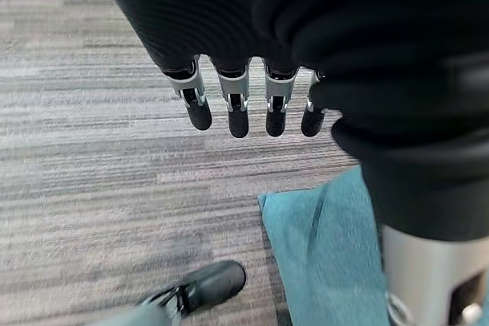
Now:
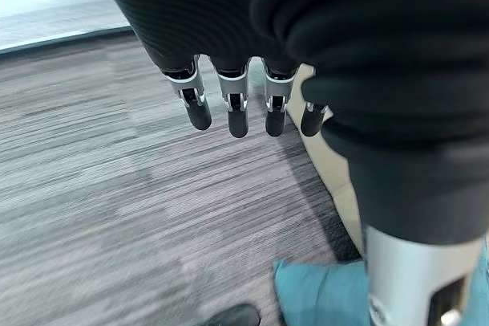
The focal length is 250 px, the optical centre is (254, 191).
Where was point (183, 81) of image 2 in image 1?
on the gripper
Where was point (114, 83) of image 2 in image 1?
hidden
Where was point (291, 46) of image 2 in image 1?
on the gripper
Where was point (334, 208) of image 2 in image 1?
hidden
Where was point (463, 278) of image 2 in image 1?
on the gripper
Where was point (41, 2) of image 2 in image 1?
out of view
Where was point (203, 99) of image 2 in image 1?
on the gripper
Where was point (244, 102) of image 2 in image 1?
on the gripper
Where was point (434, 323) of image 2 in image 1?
on the gripper
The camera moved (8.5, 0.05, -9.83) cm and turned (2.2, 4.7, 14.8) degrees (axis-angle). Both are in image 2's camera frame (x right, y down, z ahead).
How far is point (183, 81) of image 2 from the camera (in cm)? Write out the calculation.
Match in image 1: it moves with the camera, so can't triangulate
Depth by eye ≈ 13.7 cm
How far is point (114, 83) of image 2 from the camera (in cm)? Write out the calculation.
Match in image 1: hidden, so can't triangulate
Depth by eye ≈ 71.5 cm
